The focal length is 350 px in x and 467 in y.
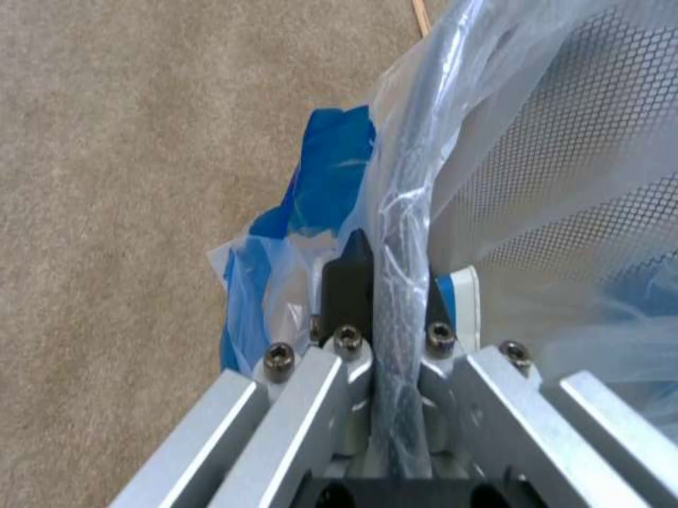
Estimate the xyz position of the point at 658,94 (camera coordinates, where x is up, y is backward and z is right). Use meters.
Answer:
(0.055, -0.157, 0.147)

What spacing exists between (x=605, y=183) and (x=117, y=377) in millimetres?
425

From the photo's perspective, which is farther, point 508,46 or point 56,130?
point 56,130

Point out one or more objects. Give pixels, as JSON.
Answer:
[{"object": "bag-covered mesh wall", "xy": [565, 169]}]

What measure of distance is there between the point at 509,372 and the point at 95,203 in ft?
1.485

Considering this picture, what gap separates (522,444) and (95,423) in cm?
39.3

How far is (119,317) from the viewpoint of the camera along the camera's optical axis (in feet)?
1.196

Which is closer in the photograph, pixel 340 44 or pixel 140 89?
pixel 140 89

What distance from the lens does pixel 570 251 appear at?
214mm

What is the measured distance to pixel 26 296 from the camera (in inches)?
13.73

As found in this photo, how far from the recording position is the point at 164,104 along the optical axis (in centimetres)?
45.0

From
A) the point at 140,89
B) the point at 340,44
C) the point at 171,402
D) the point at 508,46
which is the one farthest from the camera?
the point at 340,44

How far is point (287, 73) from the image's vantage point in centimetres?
51.6

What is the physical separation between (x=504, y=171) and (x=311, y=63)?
1.331ft

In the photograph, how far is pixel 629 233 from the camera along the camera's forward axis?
0.628 ft

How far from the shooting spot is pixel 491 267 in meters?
0.240

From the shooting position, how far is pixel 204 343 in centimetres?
37.9

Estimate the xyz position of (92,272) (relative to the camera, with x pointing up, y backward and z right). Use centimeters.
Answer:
(-1.4, -37.0, -26.8)
